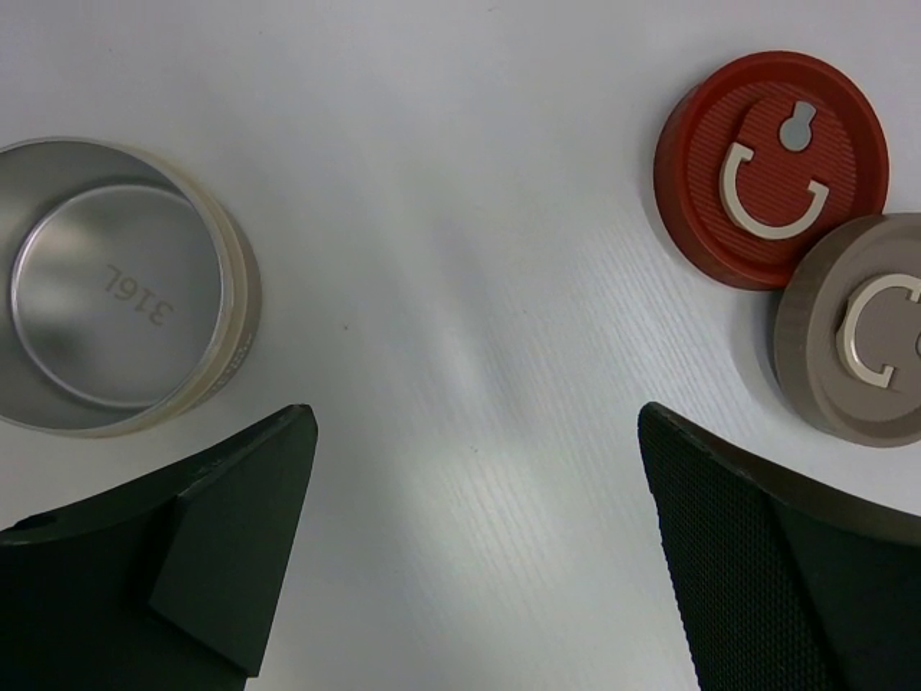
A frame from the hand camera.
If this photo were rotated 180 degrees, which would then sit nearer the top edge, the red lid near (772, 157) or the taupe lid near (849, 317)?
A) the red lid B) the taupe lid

B

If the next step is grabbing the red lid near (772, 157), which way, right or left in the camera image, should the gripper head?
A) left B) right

B

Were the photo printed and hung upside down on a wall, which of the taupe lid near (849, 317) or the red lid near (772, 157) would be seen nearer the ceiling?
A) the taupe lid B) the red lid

A

